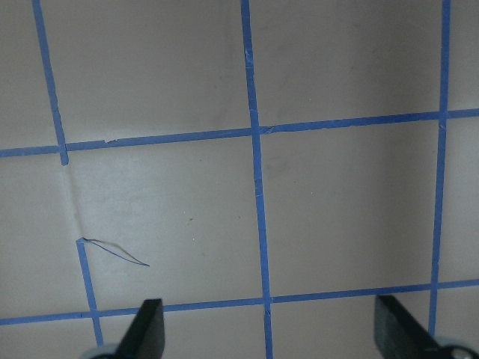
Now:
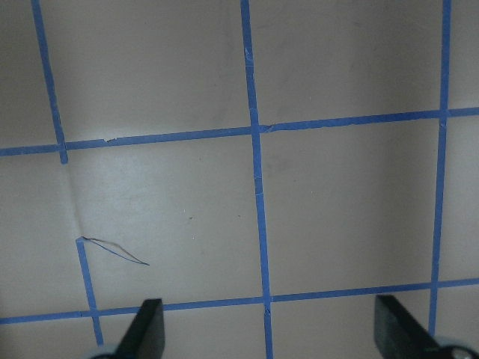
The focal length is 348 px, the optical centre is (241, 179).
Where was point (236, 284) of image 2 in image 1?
[236, 285]
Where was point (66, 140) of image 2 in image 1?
[66, 142]
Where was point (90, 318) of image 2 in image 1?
[90, 319]
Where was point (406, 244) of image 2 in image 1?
[405, 245]
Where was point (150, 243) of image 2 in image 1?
[151, 244]
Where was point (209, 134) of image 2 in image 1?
[209, 136]
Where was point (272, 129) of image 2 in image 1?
[272, 130]
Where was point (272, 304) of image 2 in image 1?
[272, 305]
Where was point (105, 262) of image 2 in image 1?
[106, 263]
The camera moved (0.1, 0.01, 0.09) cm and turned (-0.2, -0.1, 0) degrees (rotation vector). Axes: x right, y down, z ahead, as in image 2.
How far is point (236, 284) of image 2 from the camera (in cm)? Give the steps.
In image 1: (236, 285)
Lens distortion: small
Without the rotation = (236, 285) rotated by (0.2, 0.1, 0) degrees = (237, 284)
Parallax in x = 237 - 236 = 1 px, too small to triangulate
Depth by eye: about 49.0 cm
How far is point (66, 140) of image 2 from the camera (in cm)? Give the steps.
In image 1: (66, 142)
Lens distortion: small
Without the rotation = (66, 142) rotated by (0.2, 0.1, 0) degrees = (67, 141)
Parallax in x = 67 - 66 = 1 px, too small to triangulate
Depth by eye: about 44.1 cm
